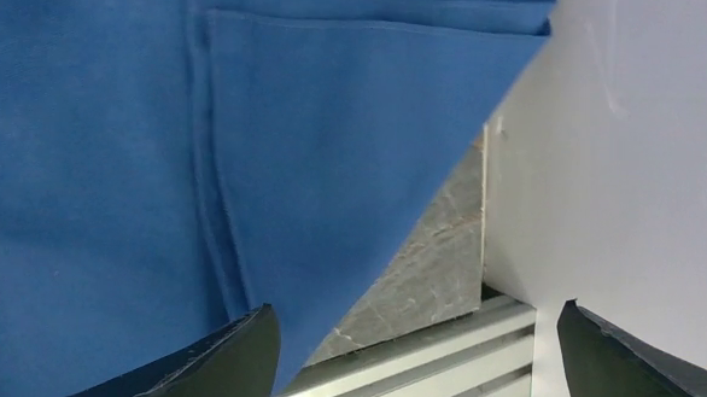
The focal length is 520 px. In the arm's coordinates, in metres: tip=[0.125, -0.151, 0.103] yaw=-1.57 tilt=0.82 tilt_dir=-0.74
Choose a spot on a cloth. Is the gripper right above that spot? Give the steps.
Cloth: at (197, 130)
Where the gripper would land: (300, 248)
Error right in the picture ≈ -0.033 m
Error up in the picture ≈ 0.049 m
Picture right, in the arm's axes = (cos(yaw), sin(yaw)) = (cos(-1.57), sin(-1.57)) = (0.001, -1.000)
Picture up, in the arm's axes = (-sin(yaw), cos(yaw)) = (1.000, 0.001)
Move = error right * picture right + error up * picture up = -0.033 * (0.001, -1.000) + 0.049 * (1.000, 0.001) = (0.049, 0.033) m
New position = tip + move = (0.125, -0.151) + (0.049, 0.033) = (0.174, -0.118) m
Length of the move = sqrt(0.049^2 + 0.033^2) = 0.059 m
Lined up (within 0.02 m)? 0.059 >= 0.02, so no
